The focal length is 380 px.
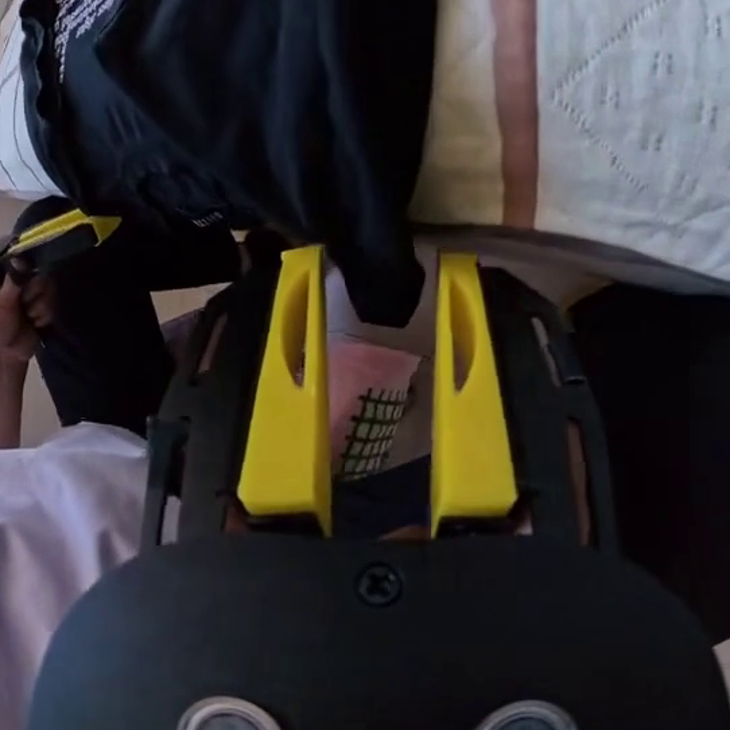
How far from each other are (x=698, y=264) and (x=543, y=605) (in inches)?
4.58

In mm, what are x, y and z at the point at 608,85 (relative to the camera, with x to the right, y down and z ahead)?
(60, -66, 63)

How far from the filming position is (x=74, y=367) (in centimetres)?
35.3

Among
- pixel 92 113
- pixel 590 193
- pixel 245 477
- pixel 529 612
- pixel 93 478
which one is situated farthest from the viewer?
pixel 93 478

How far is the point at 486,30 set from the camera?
0.224 feet

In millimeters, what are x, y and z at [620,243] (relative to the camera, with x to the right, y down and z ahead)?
(84, -38, 102)

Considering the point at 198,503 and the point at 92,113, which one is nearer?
the point at 198,503

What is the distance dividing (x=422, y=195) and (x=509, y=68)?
0.059m

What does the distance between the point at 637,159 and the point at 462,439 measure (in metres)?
0.087

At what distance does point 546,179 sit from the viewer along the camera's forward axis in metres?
0.097

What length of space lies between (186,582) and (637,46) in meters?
0.139

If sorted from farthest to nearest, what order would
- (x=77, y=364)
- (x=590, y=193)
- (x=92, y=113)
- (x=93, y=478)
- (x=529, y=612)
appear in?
(x=77, y=364) → (x=93, y=478) → (x=92, y=113) → (x=590, y=193) → (x=529, y=612)

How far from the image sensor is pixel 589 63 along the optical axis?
0.061m

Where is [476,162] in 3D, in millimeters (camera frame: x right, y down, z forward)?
(35, -63, 104)

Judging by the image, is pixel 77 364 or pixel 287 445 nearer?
pixel 287 445

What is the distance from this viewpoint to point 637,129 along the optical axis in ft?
0.221

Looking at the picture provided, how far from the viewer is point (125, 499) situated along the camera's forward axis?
0.730ft

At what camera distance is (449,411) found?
0.075 m

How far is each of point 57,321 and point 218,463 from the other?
0.431 m

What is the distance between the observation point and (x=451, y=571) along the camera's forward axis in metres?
0.051

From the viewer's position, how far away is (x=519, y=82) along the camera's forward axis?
2.93 inches

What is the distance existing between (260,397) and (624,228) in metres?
0.116

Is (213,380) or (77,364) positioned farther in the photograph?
(77,364)
